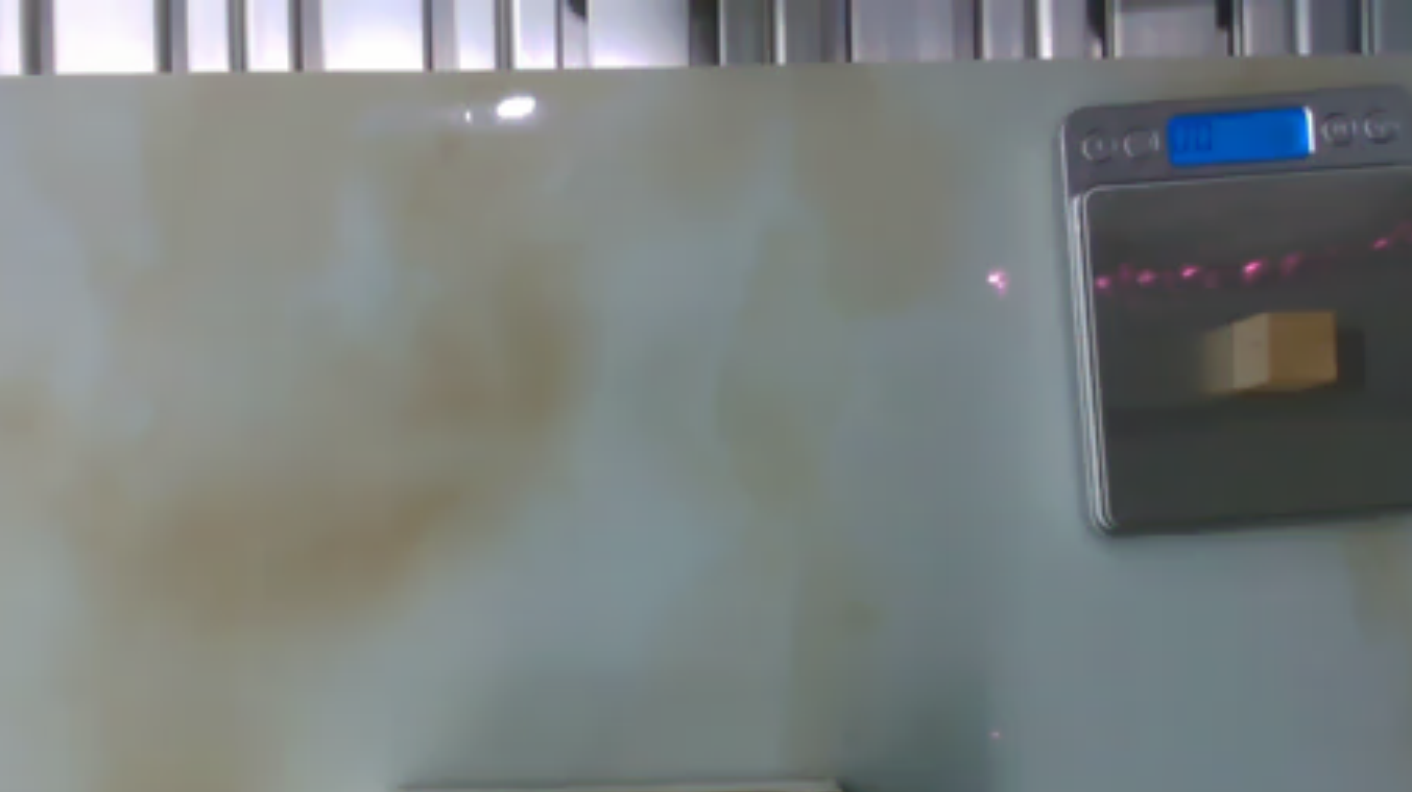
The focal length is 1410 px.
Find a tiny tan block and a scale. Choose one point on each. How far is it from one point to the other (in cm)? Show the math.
Tiny tan block: pixel (1269, 355), depth ~ 38.5 cm
Scale: pixel (1250, 201), depth ~ 40.8 cm
Difference across the image ~ 4.7 cm
Depth difference = 40.8 - 38.5 = 2.3 cm
Straight-line distance = sqrt(difference across the image**2 + depth difference**2) = sqrt(4.7**2 + 2.3**2) = 5.2 cm
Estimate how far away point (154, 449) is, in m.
0.415
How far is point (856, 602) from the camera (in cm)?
41.7
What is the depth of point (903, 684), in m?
0.417
